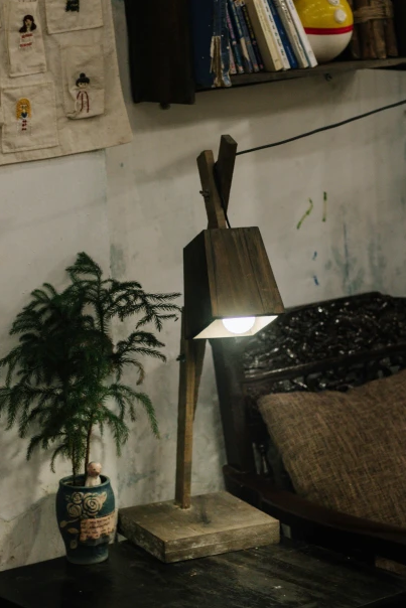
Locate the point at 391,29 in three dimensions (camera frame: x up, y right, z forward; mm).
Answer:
(786, 539, 2887)

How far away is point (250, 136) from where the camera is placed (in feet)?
9.56

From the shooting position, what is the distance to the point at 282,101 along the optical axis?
9.73 ft

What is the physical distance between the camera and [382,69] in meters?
3.16

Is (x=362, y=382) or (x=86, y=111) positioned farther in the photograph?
(x=362, y=382)

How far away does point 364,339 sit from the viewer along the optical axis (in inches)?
117

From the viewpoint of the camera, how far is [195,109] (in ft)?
9.20

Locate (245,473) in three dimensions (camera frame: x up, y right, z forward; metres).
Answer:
(-0.46, 0.11, 2.76)

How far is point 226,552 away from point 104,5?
1341mm

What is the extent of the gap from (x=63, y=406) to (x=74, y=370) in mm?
85

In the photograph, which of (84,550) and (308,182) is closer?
(84,550)

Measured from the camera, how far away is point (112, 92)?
250cm

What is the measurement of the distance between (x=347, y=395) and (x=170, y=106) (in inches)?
36.8

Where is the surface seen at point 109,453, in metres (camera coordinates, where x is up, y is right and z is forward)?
(-0.39, -0.24, 2.63)

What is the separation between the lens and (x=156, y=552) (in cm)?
236

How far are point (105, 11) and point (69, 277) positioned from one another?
2.15ft

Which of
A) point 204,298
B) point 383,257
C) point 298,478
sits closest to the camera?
point 204,298

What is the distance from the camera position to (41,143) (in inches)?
95.4

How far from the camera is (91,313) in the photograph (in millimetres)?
2537

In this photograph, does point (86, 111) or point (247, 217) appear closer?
point (86, 111)

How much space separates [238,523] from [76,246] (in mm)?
785

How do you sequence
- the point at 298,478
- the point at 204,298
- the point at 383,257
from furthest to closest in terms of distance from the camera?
the point at 383,257 > the point at 298,478 > the point at 204,298

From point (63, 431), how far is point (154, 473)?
502 millimetres
